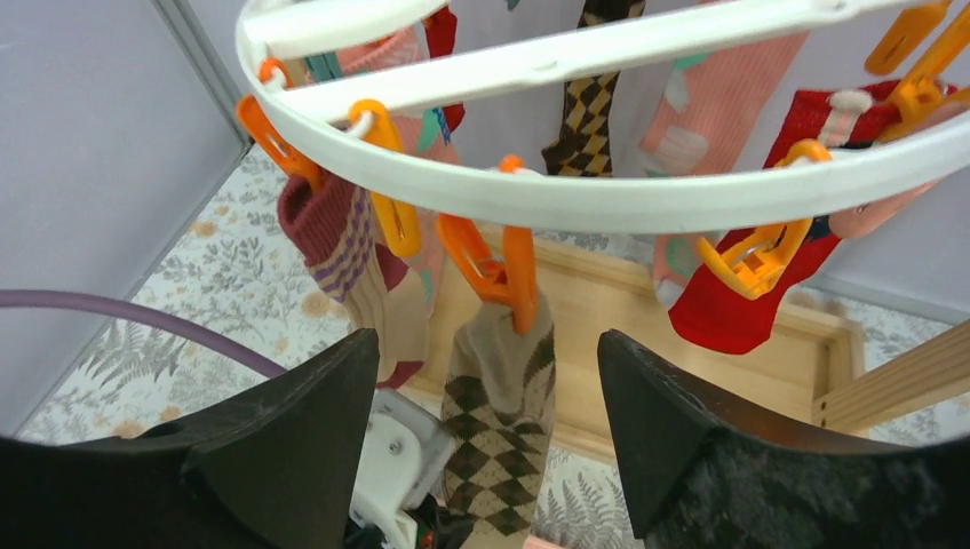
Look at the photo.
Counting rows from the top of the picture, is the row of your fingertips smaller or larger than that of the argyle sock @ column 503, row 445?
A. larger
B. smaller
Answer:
B. smaller
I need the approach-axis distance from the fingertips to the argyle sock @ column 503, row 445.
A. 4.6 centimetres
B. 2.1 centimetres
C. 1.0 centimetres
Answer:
A. 4.6 centimetres
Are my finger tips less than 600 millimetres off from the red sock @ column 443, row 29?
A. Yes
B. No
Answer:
A. Yes
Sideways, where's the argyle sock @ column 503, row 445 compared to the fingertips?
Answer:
right by 1.0 centimetres
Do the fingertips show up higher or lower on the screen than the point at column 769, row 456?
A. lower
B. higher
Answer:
B. higher
